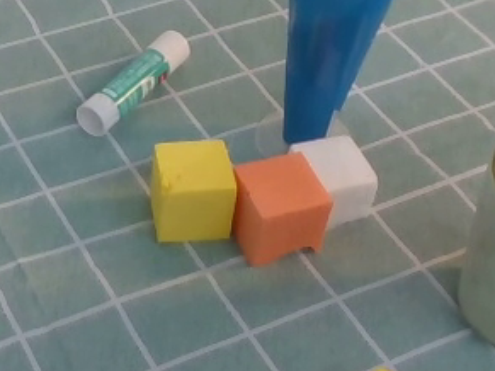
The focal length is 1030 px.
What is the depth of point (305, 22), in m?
0.484
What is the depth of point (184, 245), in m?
0.516
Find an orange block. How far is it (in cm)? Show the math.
Pixel: (284, 205)
Opposite edges: (235, 219), (329, 195)
Size in the image = √((329 − 235)² + (219 − 195)²) = 97 px
Actual size ≈ 4.5 cm
Distance = focal length × actual size ÷ size in the image = 1030 × 4.5 ÷ 97 = 47.8 cm
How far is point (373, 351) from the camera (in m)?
0.475
